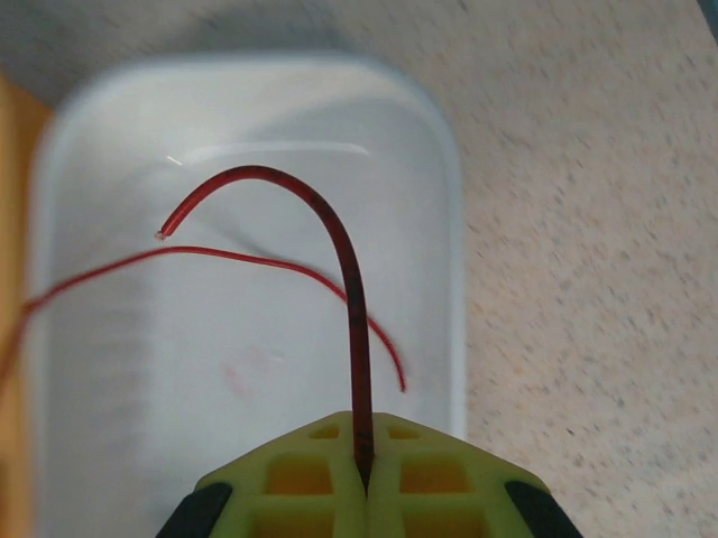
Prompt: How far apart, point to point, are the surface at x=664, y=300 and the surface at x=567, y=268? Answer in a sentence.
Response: In the real scene, the surface at x=664, y=300 and the surface at x=567, y=268 are separated by 5.0cm, point to point.

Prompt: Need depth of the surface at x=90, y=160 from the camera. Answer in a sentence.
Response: The surface at x=90, y=160 appears at a camera distance of 19.0cm.

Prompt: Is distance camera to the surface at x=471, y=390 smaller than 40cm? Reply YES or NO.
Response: YES

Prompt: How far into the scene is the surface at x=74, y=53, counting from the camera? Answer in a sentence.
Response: In this image, the depth of the surface at x=74, y=53 is roughly 24.1cm.

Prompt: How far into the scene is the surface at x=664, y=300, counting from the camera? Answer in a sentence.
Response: From the lens, the surface at x=664, y=300 is about 21.7cm away.

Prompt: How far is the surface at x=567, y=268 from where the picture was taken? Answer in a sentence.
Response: The surface at x=567, y=268 is at a depth of 22.0cm.

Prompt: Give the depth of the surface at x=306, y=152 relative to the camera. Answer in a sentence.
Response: The surface at x=306, y=152 is at a depth of 22.4cm.

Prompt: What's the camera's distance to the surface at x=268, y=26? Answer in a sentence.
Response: The distance from the camera to the surface at x=268, y=26 is 23.6cm.

